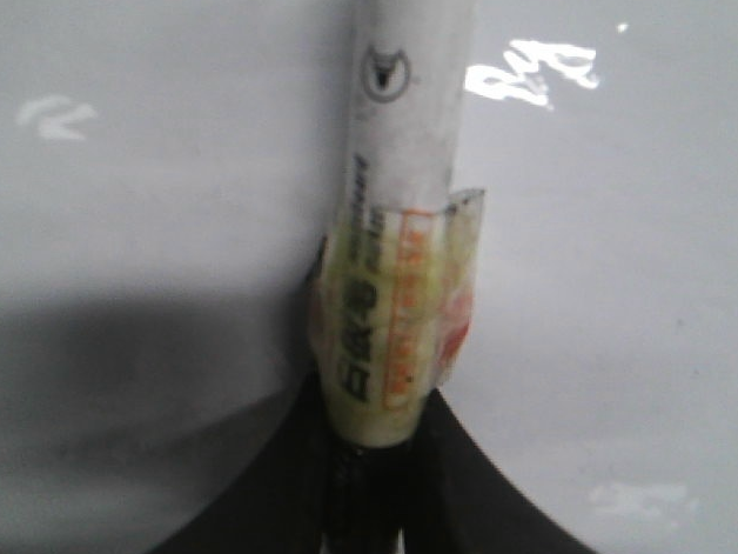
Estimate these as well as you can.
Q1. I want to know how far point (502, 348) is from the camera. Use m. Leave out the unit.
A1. 0.114

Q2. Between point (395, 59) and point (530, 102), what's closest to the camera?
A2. point (395, 59)

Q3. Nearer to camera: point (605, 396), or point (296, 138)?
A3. point (296, 138)

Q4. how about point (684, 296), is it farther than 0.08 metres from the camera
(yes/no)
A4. yes

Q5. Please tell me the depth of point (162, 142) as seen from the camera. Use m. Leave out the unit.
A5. 0.096

